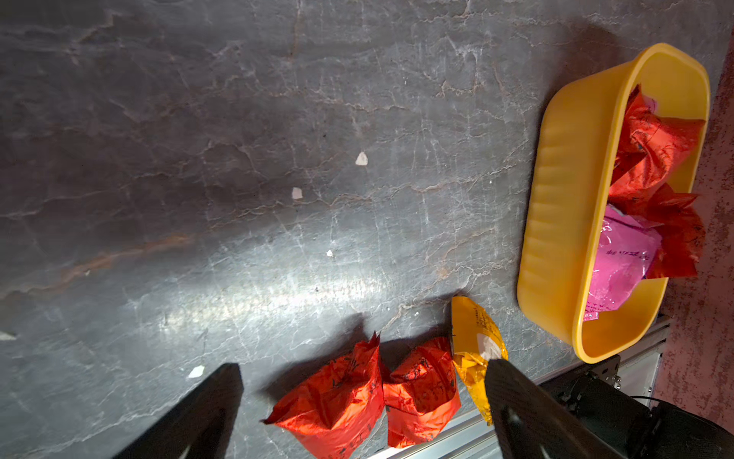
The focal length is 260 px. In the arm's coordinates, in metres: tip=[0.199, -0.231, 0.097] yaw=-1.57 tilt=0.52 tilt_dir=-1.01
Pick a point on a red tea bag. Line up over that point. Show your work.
Red tea bag: pixel (330, 412)
Where the gripper would land: (307, 283)
Gap right in the picture ≈ 0.002 m
Gap up in the picture ≈ -0.067 m
Picture right, in the arm's axes = (cos(yaw), sin(yaw)) = (cos(-1.57), sin(-1.57)) = (0.001, -1.000)
Picture up, in the arm's axes = (-sin(yaw), cos(yaw)) = (1.000, 0.001)
Move = gap right × picture right + gap up × picture up = 0.002 × (0.001, -1.000) + (-0.067) × (1.000, 0.001) = (-0.067, -0.002) m
New position = tip + move = (0.199, -0.231) + (-0.067, -0.002) = (0.132, -0.233) m
Distance to move = √((-0.067)² + (-0.002)²) = 0.067 m
Lined up already (within 0.02 m)? 0.067 ≥ 0.02, so no
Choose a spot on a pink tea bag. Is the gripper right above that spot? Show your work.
Pink tea bag: pixel (630, 238)
Where the gripper would land: (307, 283)
Gap right in the picture ≈ 0.228 m
Gap up in the picture ≈ 0.021 m
Picture right, in the arm's axes = (cos(yaw), sin(yaw)) = (cos(-1.57), sin(-1.57)) = (0.001, -1.000)
Picture up, in the arm's axes = (-sin(yaw), cos(yaw)) = (1.000, 0.001)
Move = gap right × picture right + gap up × picture up = 0.228 × (0.001, -1.000) + 0.021 × (1.000, 0.001) = (0.021, -0.228) m
New position = tip + move = (0.199, -0.231) + (0.021, -0.228) = (0.220, -0.459) m
Distance to move = √(0.021² + (-0.228)²) = 0.229 m
Lined up (within 0.02 m)? 0.229 ≥ 0.02, so no
